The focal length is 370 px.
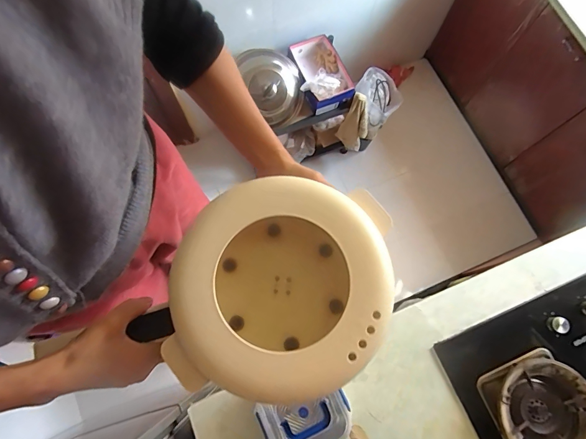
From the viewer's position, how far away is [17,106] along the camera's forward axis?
7.71 inches

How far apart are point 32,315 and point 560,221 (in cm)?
194.1

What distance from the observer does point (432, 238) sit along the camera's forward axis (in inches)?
71.96

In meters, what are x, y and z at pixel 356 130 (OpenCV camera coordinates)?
(0.271, -0.379, 1.557)

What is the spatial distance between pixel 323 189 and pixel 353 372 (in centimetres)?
18.0

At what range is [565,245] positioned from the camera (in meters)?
1.010

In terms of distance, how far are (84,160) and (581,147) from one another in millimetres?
1707

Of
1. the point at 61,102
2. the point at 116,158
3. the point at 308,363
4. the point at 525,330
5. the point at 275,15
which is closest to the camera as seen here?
the point at 61,102

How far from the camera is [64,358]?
35.2cm

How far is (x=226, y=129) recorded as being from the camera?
45.7cm

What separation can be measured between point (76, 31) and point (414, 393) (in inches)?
37.94

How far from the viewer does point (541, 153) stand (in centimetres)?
158.3

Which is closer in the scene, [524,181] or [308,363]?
[308,363]

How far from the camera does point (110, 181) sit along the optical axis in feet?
0.893

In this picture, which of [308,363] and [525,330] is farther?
[525,330]

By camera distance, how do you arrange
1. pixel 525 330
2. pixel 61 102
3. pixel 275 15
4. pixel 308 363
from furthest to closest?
pixel 525 330, pixel 275 15, pixel 308 363, pixel 61 102

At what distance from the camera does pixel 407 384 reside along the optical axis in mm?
899

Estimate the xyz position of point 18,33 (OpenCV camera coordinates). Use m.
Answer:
(-0.140, -0.095, 0.187)

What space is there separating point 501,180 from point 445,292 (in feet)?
3.757

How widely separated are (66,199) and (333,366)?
259 mm

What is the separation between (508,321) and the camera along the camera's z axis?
1624 millimetres

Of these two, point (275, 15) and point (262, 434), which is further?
point (275, 15)

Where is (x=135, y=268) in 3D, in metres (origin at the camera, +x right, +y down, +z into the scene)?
(-0.210, 0.066, 0.490)
